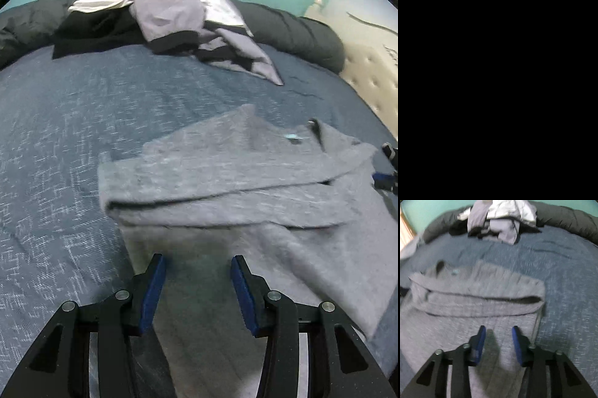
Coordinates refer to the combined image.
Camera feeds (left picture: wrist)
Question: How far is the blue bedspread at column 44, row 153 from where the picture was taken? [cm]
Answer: ~13.8cm.

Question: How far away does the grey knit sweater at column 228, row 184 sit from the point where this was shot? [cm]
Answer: ~13.6cm.

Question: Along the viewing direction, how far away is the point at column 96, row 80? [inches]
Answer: ~8.1in.

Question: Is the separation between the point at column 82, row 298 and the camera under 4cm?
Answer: No.

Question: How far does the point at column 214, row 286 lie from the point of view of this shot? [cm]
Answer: ~11.6cm.

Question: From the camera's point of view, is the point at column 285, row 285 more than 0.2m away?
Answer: No.

